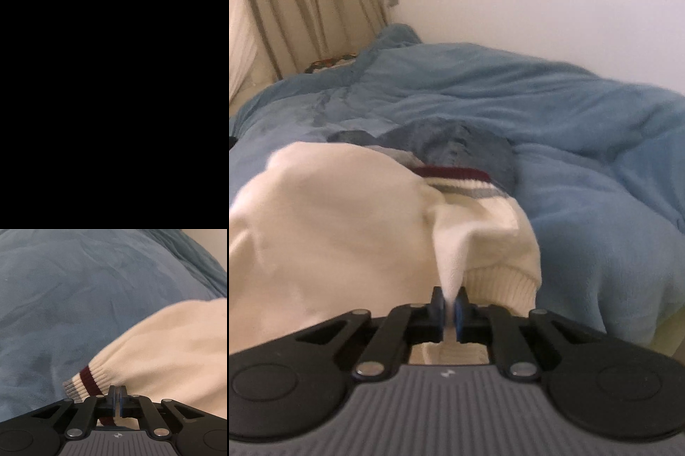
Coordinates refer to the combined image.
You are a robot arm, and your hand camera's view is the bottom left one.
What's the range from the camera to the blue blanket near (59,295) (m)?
0.244m
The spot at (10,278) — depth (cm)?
22.9cm
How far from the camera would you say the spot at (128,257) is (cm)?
33.9cm
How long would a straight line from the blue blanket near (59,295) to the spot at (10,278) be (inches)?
5.0in
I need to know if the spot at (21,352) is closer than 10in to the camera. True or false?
true
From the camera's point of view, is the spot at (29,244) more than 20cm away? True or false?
true
